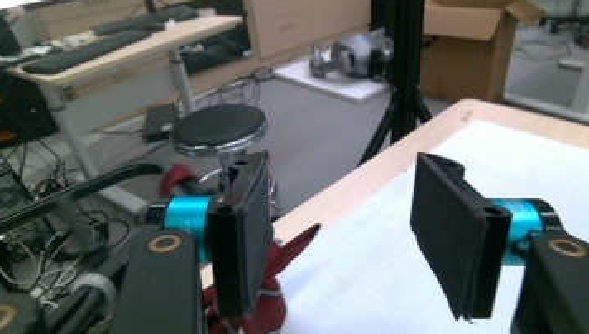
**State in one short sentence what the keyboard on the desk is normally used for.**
It is used for typing text and commands into a computer.

**distance camera the spot at (267, 314)
(Unit: cm)**
26.7

**For this image, determine the depth of point (196, 17). (Unit: cm)**
160.2

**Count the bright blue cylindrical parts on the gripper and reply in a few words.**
Two blue parts

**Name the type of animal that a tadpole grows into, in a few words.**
A frog or toad

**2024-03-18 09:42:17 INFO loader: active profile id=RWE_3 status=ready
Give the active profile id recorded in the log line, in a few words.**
RWE_3

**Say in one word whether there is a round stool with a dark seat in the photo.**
Yes

**Out of point (108, 20) and point (459, 10), which is closer in?**
point (459, 10)

